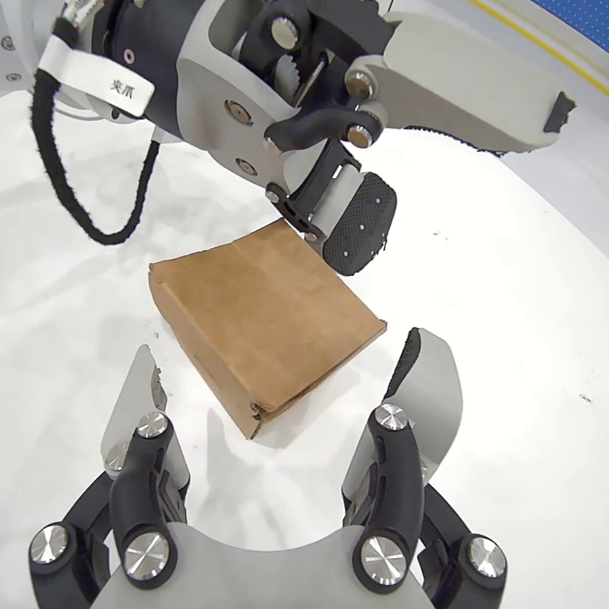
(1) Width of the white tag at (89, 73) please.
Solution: 1.1 cm
